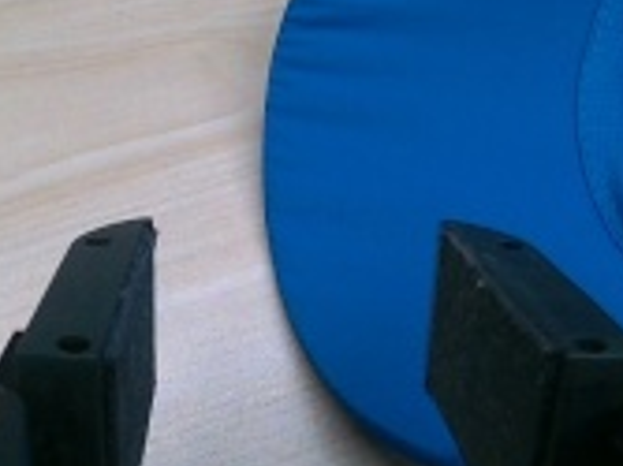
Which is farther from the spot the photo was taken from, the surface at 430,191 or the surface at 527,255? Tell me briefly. The surface at 430,191, by depth.
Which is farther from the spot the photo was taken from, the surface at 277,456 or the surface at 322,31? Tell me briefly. The surface at 322,31, by depth.
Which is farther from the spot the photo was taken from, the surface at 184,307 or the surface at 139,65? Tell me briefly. The surface at 139,65, by depth.
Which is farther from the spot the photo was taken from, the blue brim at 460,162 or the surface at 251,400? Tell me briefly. The blue brim at 460,162, by depth.
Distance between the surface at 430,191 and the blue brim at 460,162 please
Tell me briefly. Just about 1.0 cm.
